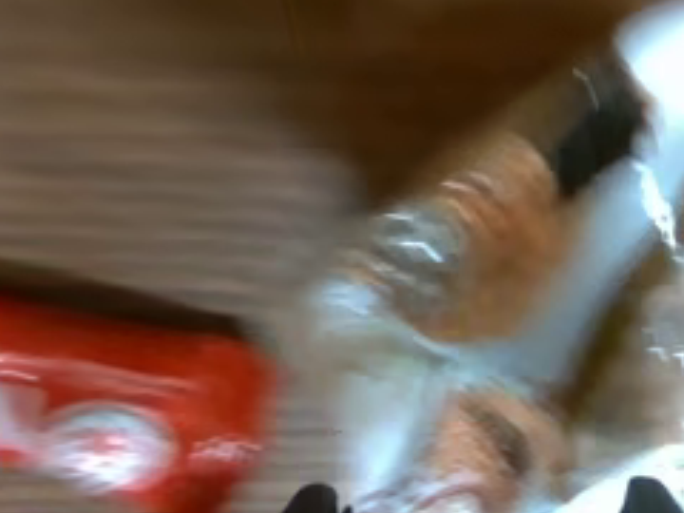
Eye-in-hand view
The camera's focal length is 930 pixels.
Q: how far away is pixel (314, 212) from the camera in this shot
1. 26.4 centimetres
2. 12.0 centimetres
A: 2
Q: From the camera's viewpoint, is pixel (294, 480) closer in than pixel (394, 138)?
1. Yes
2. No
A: 2
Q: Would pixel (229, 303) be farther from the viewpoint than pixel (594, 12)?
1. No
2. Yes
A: 2
